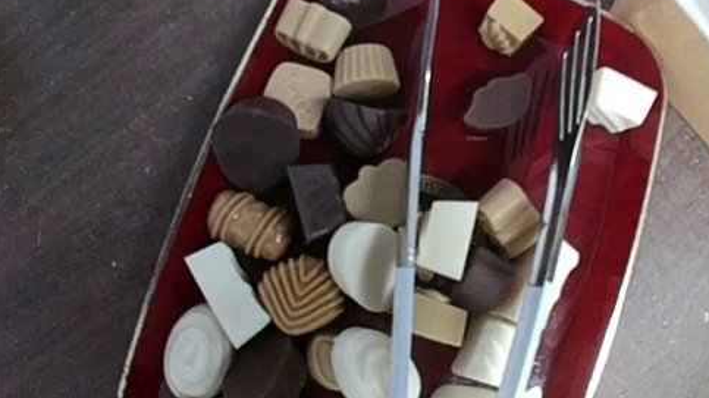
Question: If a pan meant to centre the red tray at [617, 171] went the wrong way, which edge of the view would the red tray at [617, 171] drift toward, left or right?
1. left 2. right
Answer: 2.

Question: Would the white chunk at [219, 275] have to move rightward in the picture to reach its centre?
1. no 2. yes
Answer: 2.

